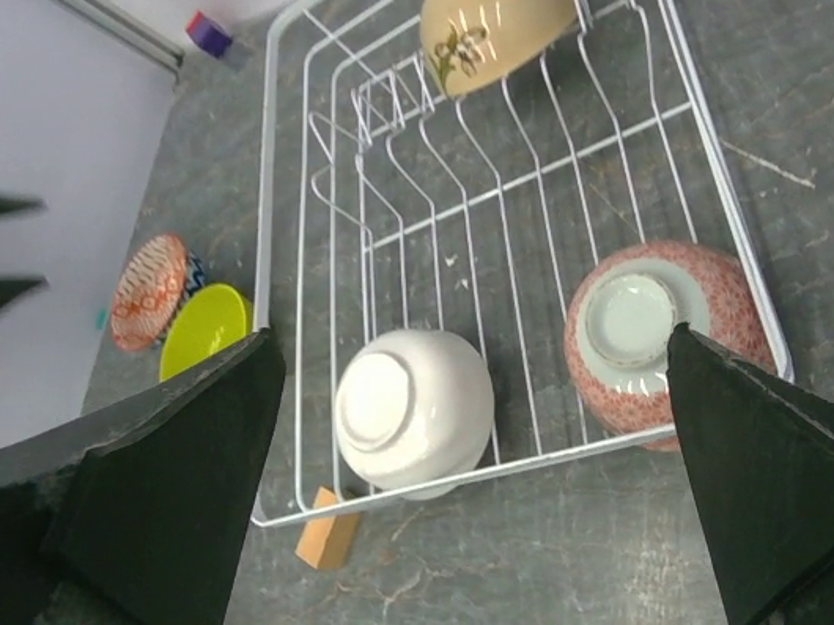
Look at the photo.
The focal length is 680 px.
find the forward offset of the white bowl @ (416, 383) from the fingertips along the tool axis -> 12.0 cm.
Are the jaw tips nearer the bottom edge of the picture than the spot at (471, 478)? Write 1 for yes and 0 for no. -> 0.
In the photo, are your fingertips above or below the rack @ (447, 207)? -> Below.
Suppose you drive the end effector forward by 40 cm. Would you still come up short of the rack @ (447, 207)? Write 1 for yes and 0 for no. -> 0
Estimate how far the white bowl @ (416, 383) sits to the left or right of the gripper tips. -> Left by 3.6 cm.
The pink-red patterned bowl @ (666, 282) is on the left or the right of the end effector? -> Right.
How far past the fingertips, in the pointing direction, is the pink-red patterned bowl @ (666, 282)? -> 12.5 cm.
